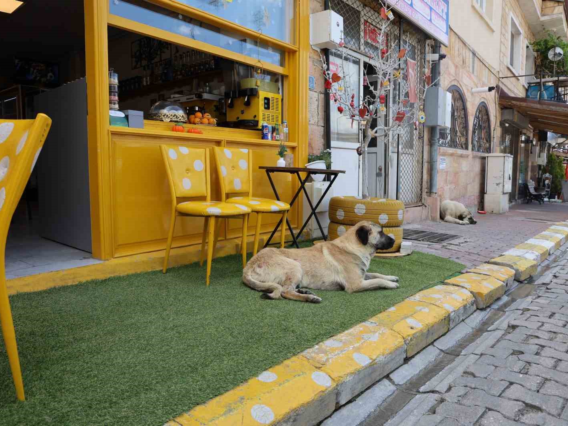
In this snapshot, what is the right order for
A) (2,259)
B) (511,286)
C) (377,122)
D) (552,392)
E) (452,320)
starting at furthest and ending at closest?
(377,122) → (511,286) → (452,320) → (552,392) → (2,259)

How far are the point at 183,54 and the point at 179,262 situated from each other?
3368 millimetres

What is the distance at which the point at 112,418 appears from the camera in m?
1.59

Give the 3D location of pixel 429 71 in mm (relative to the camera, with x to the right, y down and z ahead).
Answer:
(2918, -2833, 8126)

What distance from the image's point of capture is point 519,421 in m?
1.91

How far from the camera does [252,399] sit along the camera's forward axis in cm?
176

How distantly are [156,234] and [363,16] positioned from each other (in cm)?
525

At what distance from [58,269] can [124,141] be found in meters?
1.27

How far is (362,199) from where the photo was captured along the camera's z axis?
4.79 meters

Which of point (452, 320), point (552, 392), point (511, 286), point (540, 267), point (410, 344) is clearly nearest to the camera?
point (552, 392)

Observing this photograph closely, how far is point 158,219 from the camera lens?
13.6ft

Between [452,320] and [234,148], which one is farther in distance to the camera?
[234,148]

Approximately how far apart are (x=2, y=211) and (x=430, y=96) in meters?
8.27

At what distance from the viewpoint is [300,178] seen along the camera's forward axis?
514 centimetres

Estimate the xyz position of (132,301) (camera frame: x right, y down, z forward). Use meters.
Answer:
(-1.10, 0.65, 2.97)

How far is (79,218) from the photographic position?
160 inches

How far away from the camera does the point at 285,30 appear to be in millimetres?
5500

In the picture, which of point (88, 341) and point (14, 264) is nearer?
point (88, 341)

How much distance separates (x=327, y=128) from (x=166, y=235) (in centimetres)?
295

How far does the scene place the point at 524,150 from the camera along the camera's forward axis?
17937 mm

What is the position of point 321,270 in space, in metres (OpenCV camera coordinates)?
(0.31, 0.48, 3.40)

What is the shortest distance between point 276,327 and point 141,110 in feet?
9.30

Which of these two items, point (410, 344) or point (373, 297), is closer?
point (410, 344)
